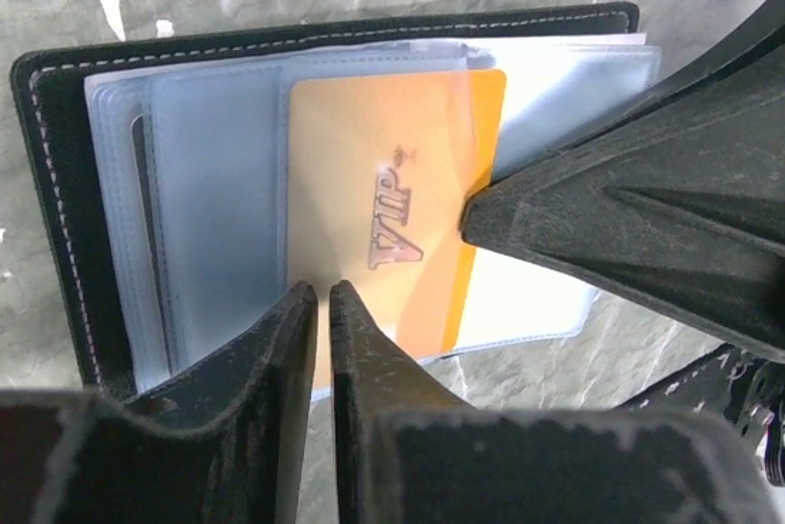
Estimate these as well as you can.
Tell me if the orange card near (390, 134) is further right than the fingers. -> yes
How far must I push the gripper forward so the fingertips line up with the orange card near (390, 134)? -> approx. 2.5 cm
